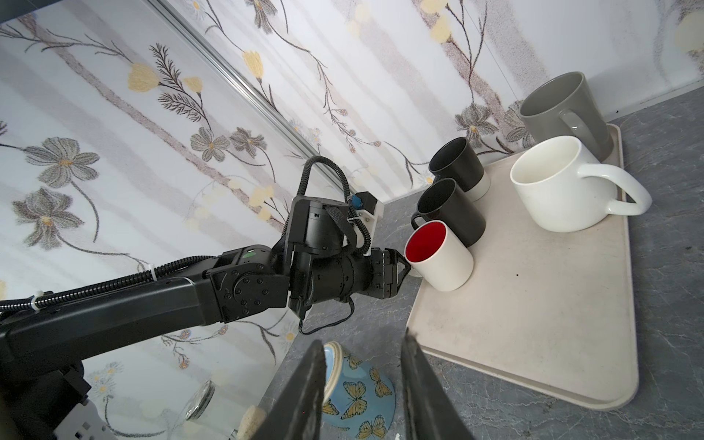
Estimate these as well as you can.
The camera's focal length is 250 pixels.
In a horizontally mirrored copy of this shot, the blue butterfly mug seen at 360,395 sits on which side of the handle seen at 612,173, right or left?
right
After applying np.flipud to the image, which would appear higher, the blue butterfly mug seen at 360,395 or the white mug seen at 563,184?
the blue butterfly mug
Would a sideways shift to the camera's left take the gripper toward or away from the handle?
away from
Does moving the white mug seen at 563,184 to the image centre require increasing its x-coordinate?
no
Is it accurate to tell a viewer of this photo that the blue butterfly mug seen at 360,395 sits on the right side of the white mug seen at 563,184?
no
